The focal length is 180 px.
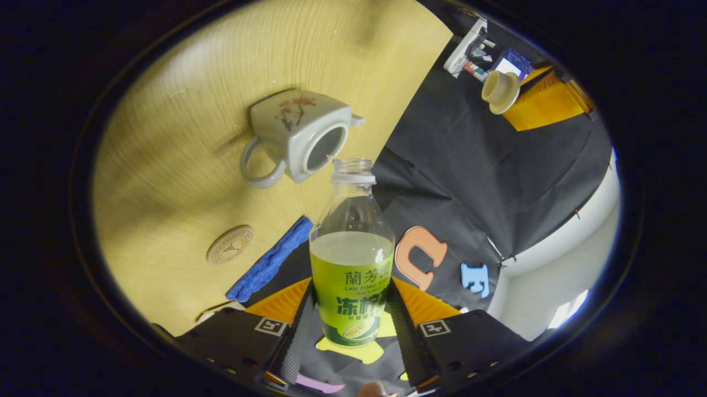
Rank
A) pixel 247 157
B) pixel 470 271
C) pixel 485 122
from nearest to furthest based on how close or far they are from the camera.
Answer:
pixel 247 157 < pixel 485 122 < pixel 470 271

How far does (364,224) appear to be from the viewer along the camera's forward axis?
10.7 centimetres

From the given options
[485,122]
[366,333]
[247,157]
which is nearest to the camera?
[366,333]

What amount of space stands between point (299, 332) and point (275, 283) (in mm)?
589

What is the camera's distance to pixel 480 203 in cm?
99.2

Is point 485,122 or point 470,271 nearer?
point 485,122

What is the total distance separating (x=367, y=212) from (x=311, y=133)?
76mm

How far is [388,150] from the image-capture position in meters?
1.092

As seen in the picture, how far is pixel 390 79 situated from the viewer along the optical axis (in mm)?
337

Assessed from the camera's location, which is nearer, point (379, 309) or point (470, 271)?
point (379, 309)

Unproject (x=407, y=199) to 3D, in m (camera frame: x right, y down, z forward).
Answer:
(0.286, -0.021, 0.935)

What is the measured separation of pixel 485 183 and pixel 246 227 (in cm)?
119.8

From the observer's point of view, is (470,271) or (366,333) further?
(470,271)

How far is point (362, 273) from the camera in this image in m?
0.097

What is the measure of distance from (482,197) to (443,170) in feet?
1.144

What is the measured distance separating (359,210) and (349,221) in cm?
1.0

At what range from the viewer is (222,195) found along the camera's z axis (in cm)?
17.2

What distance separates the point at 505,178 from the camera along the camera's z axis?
0.786m

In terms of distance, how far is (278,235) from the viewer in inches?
17.45

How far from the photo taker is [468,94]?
2.293 feet

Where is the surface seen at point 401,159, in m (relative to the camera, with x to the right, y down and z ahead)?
(0.301, -0.329, 1.101)

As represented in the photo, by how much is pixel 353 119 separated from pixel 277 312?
0.203 m

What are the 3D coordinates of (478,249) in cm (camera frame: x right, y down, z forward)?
(89.9, 38.4, 102.9)
